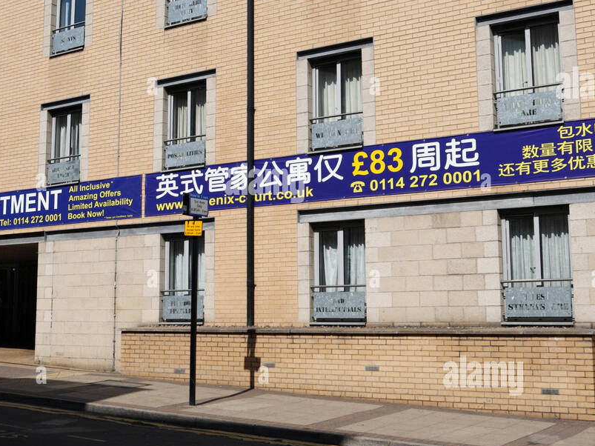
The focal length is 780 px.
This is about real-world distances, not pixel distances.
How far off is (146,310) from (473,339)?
7.18 metres

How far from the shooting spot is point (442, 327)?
42.9ft

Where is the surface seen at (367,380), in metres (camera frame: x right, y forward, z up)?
(1.20, 13.53, -2.70)

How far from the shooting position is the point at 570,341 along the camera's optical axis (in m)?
11.8

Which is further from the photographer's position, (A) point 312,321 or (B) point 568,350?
(A) point 312,321

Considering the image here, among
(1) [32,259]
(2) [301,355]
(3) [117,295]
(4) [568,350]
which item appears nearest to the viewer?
(4) [568,350]

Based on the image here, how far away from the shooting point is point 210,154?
52.9 ft

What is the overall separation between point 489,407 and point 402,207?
3665mm

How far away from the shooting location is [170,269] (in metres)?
16.7

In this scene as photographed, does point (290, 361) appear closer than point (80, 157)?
Yes

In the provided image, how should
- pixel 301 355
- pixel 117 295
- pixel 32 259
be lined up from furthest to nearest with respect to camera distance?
pixel 32 259 > pixel 117 295 > pixel 301 355

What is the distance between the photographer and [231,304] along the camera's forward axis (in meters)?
15.5

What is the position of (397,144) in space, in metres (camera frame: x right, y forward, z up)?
(1.78, 14.07, 1.41)

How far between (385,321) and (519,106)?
4.27 meters

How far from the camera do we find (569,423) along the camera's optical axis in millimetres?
11428

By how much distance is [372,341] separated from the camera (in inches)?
535

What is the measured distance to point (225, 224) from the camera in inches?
621

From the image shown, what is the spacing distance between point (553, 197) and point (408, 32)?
158 inches

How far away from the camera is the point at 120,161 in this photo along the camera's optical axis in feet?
57.0

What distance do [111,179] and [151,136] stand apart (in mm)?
1409

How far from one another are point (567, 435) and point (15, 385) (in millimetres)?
9644

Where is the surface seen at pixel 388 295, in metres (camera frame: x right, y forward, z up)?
(1.59, 13.78, -1.27)
